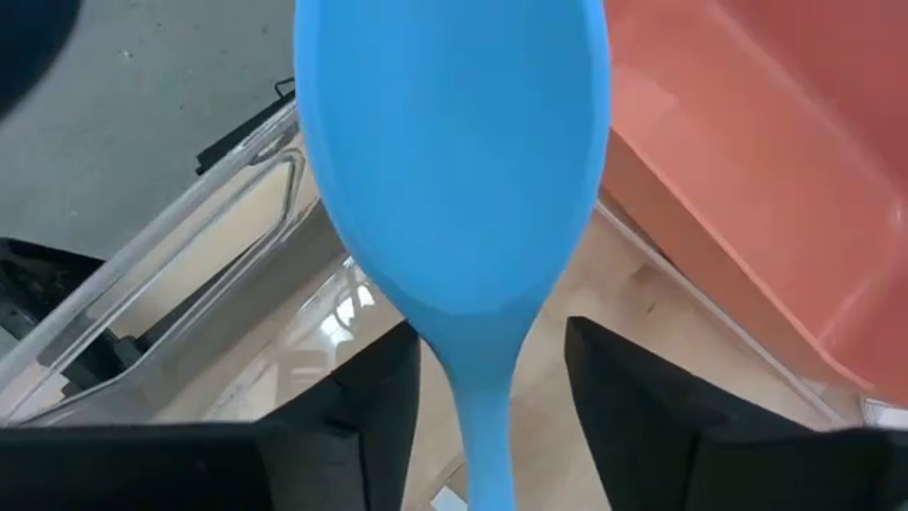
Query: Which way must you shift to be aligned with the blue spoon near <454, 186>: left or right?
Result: Left
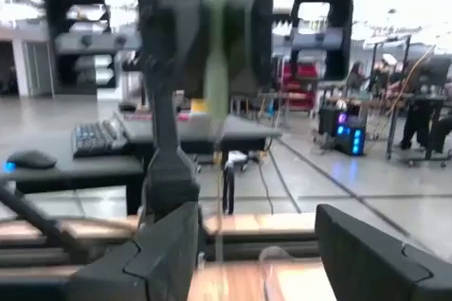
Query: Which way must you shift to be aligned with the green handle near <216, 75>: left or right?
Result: Left
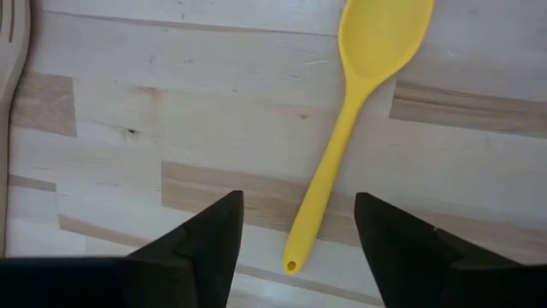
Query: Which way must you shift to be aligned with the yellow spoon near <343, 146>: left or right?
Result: Right
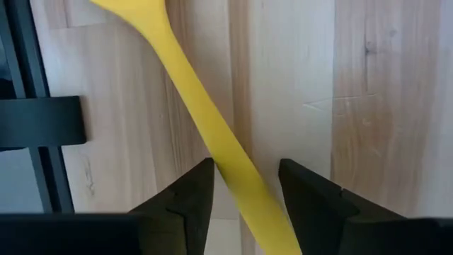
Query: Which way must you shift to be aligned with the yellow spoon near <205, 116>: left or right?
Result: Left
